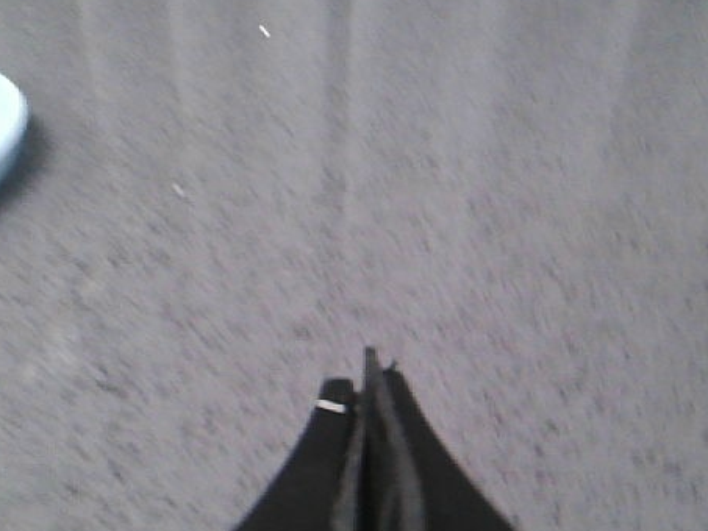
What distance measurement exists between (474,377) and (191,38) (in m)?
0.32

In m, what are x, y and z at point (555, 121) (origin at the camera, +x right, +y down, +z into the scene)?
(0.105, -0.076, 0.400)

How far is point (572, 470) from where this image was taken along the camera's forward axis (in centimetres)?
22.3

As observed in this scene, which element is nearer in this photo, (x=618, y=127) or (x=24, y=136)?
(x=24, y=136)

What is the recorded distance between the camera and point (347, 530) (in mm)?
76

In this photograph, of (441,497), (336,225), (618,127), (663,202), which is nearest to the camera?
(441,497)

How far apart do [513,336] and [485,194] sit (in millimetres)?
92

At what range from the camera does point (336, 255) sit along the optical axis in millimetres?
300

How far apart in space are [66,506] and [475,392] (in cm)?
12.2

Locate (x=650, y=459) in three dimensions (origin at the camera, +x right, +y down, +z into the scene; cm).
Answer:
(8.5, 5.6, 22.7)

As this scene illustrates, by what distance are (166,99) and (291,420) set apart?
0.23 metres

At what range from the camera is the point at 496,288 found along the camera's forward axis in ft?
0.94

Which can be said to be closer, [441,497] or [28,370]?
[441,497]

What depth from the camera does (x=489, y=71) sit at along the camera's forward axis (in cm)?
45.1

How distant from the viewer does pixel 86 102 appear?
0.40 metres

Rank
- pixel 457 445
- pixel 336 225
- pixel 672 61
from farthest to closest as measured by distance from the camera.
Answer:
pixel 672 61 → pixel 336 225 → pixel 457 445

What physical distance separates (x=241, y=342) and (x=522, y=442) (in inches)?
3.78

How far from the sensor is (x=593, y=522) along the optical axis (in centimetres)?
21.0

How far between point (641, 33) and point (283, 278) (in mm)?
350

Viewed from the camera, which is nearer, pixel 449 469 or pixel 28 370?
pixel 449 469

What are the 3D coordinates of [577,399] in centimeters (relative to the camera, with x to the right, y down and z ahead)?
(7.0, 4.2, 24.4)

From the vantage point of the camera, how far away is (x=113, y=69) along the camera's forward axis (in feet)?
1.44

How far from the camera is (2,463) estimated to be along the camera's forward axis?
220 mm
